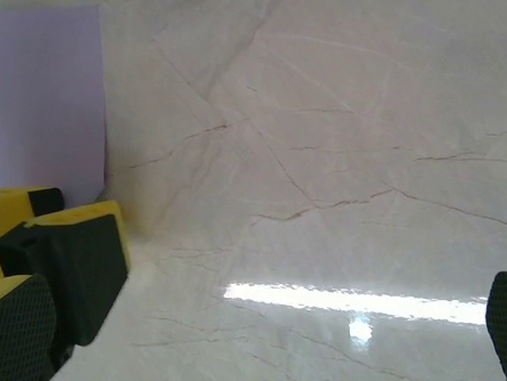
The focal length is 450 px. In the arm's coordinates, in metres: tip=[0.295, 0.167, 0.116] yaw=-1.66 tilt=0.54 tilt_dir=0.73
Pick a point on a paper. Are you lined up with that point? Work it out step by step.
Paper: at (35, 58)
Where the gripper would land: (369, 186)
Error right in the picture ~ -0.194 m
Error up in the picture ~ 0.061 m
Picture right, in the arm's axes = (cos(yaw), sin(yaw)) = (cos(-1.66), sin(-1.66)) = (-0.089, -0.996)
Picture up, in the arm's axes = (-sin(yaw), cos(yaw)) = (0.996, -0.089)
Move = error right * picture right + error up * picture up = -0.194 * (-0.089, -0.996) + 0.061 * (0.996, -0.089) = (0.078, 0.188) m
Target = tip + move = (0.295, 0.167) + (0.078, 0.188) = (0.373, 0.355) m
Distance to move = sqrt(0.078**2 + 0.188**2) = 0.204 m
Lined up (within 0.02 m)? 0.204 >= 0.02, so no
